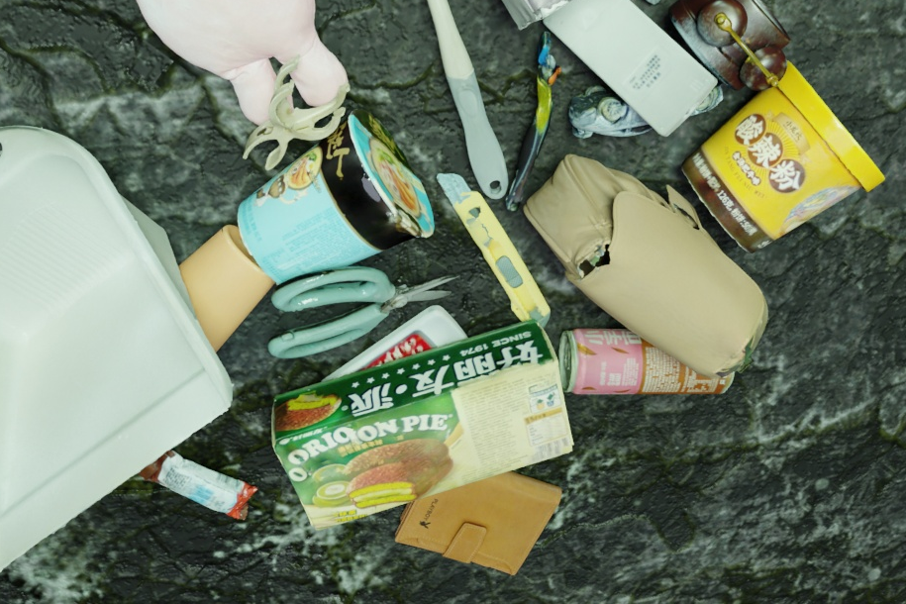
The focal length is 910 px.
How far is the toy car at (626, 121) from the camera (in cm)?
70.9
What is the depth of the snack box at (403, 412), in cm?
78.0
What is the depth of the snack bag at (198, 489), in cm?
81.6
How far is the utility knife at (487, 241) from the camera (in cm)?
77.0
